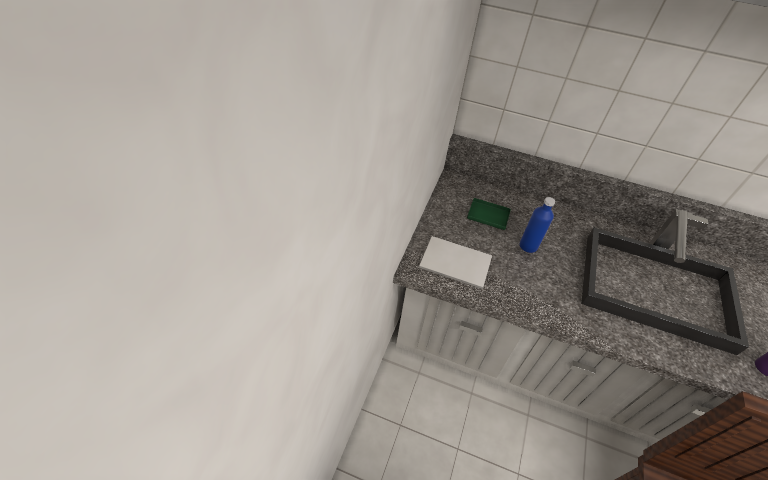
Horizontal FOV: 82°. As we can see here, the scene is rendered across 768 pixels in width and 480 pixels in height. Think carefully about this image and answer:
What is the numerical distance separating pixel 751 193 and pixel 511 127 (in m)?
1.25

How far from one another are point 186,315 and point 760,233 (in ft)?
9.31

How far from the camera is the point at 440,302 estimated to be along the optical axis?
2.35 m

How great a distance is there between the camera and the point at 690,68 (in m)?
1.96

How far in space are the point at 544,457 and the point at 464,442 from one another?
1.509 feet

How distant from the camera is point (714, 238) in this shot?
2.43m

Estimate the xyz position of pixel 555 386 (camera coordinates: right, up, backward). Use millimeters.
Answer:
(989, -845, -2534)

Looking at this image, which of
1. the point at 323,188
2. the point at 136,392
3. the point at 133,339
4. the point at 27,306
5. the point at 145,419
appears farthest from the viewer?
the point at 323,188

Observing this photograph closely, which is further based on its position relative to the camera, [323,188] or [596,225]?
[596,225]

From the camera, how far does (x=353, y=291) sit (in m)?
1.44

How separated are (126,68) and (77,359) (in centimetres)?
27.3

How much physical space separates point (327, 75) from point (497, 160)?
78.73 inches

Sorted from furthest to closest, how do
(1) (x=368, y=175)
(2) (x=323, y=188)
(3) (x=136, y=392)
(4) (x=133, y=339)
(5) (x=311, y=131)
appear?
1. (1) (x=368, y=175)
2. (2) (x=323, y=188)
3. (5) (x=311, y=131)
4. (3) (x=136, y=392)
5. (4) (x=133, y=339)

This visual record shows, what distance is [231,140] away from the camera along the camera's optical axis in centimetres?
54.2

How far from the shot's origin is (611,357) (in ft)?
6.59

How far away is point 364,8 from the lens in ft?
2.63

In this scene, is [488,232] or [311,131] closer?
[311,131]

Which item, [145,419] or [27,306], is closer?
[27,306]

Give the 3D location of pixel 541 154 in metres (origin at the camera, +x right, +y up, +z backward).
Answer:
(0.903, 0.490, -2.519)

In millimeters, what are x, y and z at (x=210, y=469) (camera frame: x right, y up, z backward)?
(-314, -416, -796)

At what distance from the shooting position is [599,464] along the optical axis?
2509mm

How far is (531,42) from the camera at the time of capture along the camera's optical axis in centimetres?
212.4

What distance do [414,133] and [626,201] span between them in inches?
60.73
